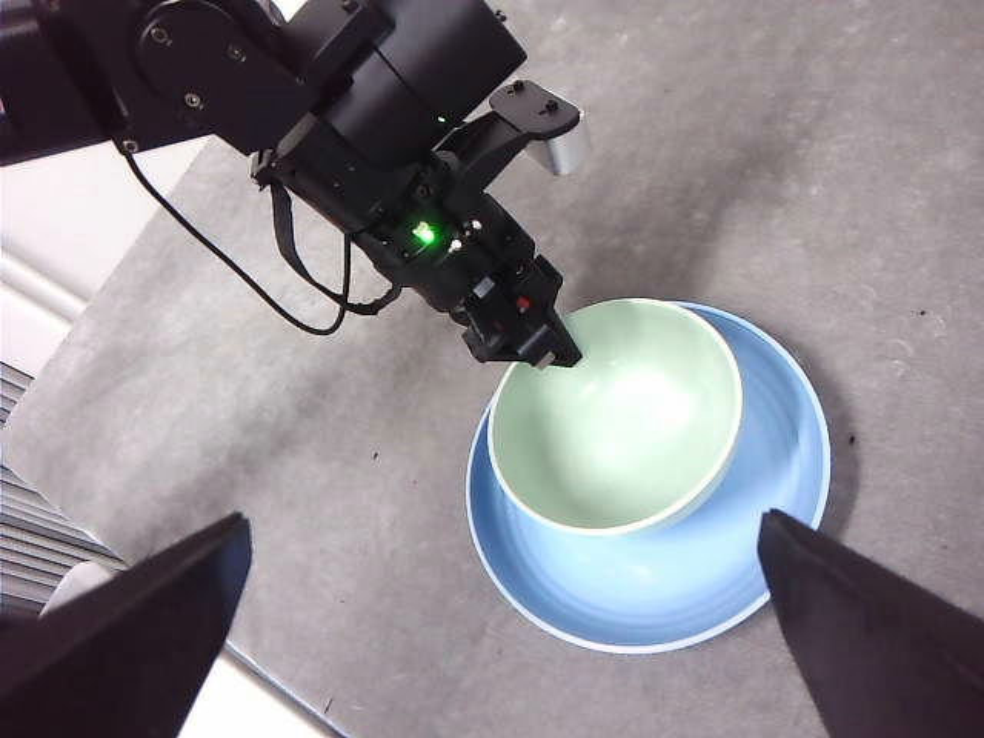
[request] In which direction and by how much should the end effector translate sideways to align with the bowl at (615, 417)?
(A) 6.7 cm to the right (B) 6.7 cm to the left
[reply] A
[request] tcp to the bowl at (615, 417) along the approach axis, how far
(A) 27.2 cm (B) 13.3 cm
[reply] A
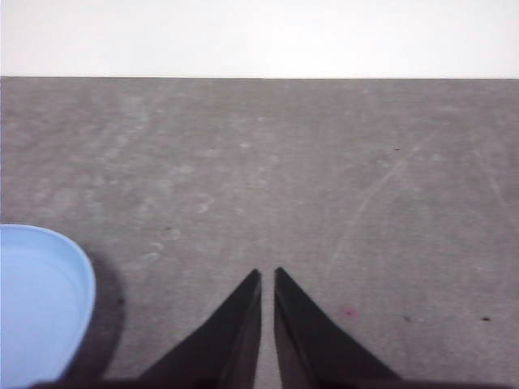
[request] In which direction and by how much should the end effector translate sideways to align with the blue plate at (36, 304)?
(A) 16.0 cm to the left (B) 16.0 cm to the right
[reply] A
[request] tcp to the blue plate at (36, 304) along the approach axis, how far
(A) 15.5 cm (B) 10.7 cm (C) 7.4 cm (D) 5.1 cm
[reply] B
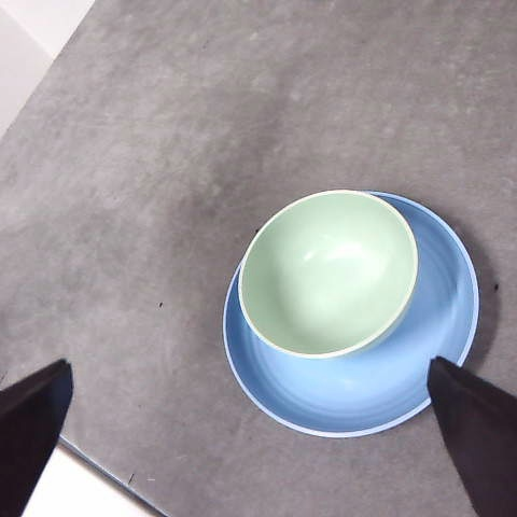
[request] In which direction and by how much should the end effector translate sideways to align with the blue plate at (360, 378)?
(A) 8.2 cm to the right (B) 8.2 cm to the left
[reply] A
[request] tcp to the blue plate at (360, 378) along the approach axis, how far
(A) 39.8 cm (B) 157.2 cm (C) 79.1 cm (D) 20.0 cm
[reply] D
